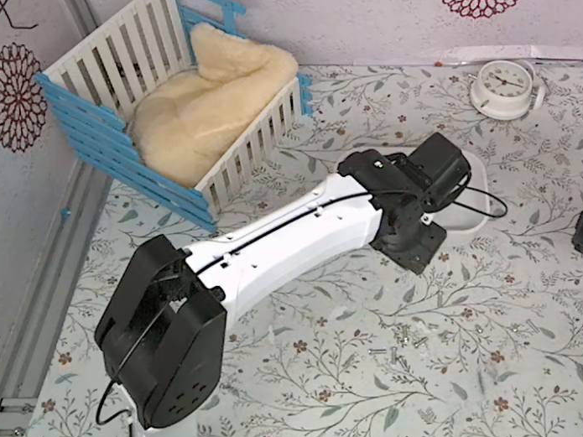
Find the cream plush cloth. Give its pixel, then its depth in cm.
(232, 75), 111.8 cm
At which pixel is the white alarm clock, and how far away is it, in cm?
(504, 89), 115.0 cm
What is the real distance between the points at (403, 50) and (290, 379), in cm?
66.4
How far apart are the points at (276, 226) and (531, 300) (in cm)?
54.1
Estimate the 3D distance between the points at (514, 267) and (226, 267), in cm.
59.2
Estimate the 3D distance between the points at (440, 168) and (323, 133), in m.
0.50
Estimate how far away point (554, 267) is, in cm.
96.4
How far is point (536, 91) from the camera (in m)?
1.15
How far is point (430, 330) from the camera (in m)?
0.90
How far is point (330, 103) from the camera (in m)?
1.18
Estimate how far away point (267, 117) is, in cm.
104.3
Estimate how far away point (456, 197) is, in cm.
71.9
